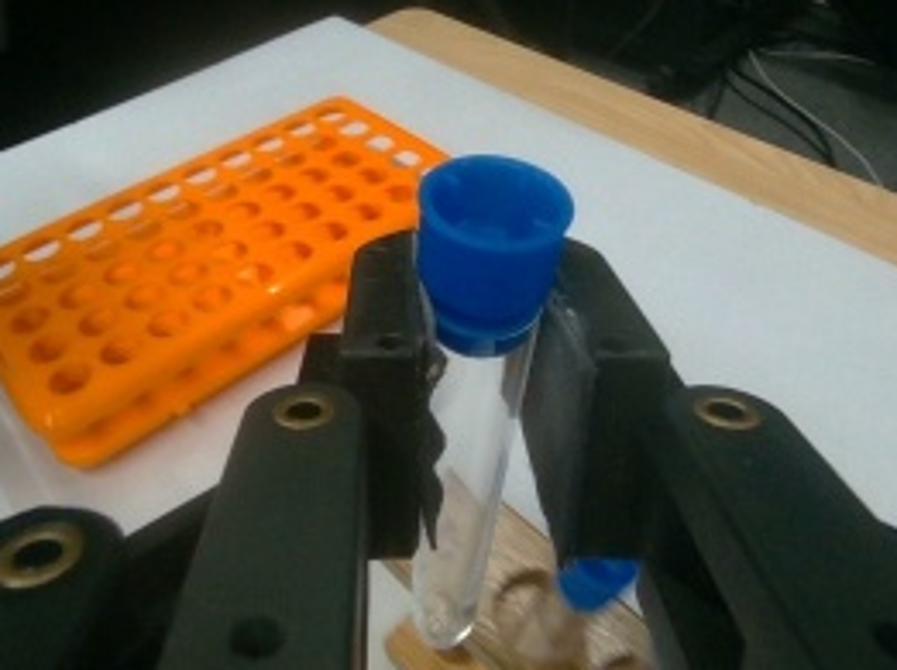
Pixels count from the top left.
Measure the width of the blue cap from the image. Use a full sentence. The true width of the blue cap is 1.3 cm.
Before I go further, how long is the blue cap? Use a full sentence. Measured end to end, the blue cap is approximately 2.0 cm.
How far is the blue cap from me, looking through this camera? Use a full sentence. The blue cap lies at roughly 6.6 cm from the camera.
